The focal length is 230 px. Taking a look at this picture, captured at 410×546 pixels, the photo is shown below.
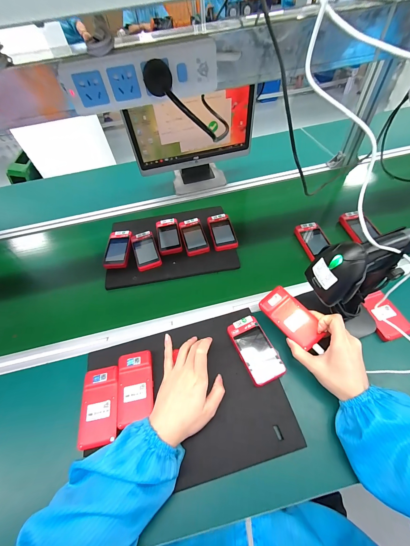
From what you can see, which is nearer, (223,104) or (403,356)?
(403,356)

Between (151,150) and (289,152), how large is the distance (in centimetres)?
66.2

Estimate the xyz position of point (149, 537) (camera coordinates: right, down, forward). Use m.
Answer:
(-0.077, 0.368, 0.319)

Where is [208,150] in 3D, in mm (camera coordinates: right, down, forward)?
(11, -401, 754)

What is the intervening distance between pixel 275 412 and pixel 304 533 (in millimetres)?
155

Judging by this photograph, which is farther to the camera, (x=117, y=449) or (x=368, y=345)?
(x=368, y=345)

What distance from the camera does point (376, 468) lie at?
1.036ft

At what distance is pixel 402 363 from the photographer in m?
0.43

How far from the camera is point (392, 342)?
1.445ft

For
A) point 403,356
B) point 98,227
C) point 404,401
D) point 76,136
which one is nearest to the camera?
point 404,401

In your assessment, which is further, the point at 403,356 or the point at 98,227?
the point at 98,227

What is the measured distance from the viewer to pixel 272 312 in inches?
17.55

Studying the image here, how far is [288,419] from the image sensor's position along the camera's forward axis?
38.1 centimetres

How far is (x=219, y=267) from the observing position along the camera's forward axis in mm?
598

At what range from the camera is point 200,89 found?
1.031ft

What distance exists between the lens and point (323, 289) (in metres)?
0.32

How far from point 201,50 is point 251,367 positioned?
47.8 centimetres

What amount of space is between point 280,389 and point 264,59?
1.707ft

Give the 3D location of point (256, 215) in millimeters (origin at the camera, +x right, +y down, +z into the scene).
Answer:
(227, -254, 1012)

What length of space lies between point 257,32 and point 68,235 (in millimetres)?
1127

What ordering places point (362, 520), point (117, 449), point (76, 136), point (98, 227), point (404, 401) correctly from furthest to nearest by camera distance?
1. point (76, 136)
2. point (98, 227)
3. point (362, 520)
4. point (404, 401)
5. point (117, 449)

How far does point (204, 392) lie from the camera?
0.36 m

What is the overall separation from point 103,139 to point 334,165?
202.8 centimetres
